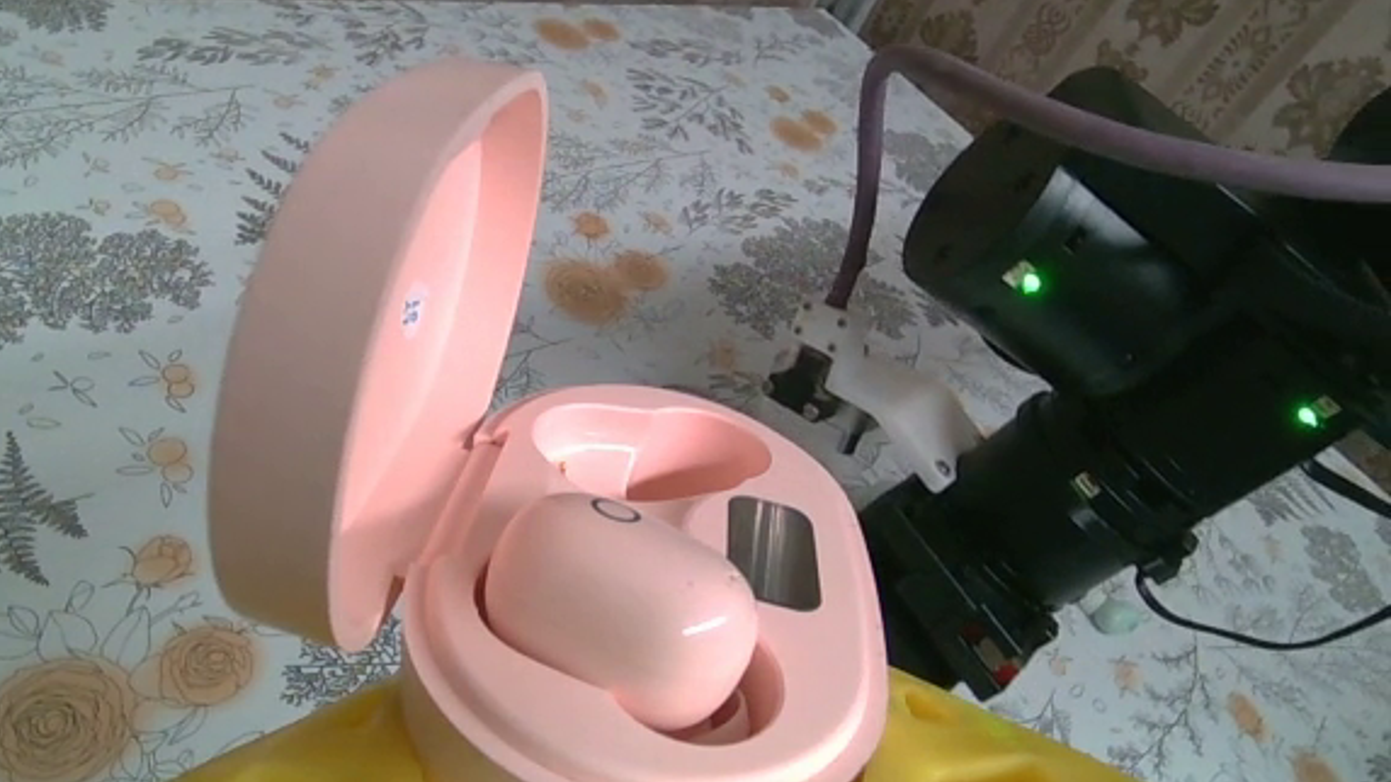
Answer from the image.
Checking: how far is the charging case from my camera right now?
About 64 mm from the camera.
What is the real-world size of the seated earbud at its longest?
Estimated 20 mm.
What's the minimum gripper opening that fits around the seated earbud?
It measures about 13 mm.
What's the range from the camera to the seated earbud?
Looks like 67 mm.
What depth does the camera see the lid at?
I'd say 59 mm.
